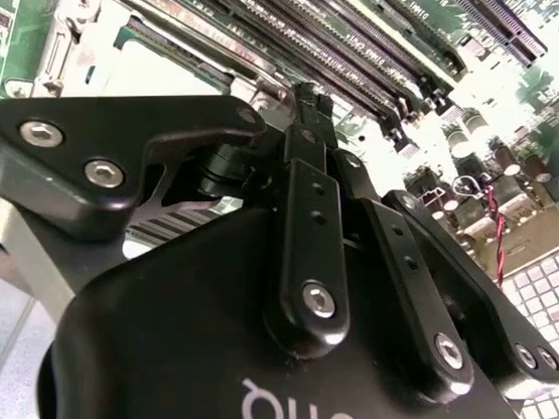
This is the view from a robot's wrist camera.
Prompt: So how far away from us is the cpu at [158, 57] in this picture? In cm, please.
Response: That's 13.6 centimetres.

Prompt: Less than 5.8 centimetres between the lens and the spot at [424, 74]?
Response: no

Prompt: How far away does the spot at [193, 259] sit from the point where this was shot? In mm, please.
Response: 74 millimetres, roughly.

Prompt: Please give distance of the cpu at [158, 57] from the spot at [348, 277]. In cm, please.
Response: Just about 9.9 centimetres.

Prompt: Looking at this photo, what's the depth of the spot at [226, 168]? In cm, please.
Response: Estimated at 11.5 centimetres.

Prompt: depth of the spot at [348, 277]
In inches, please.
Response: 3.7 inches from the camera.

